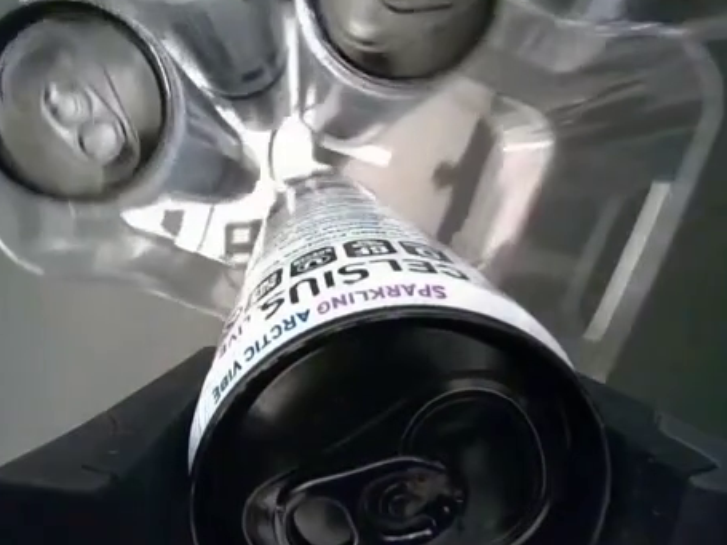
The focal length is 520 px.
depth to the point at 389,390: 6.6 cm.
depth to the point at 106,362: 30.2 cm.
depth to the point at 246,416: 6.5 cm.
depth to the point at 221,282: 30.3 cm.
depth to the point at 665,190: 32.8 cm.
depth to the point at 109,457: 5.9 cm.
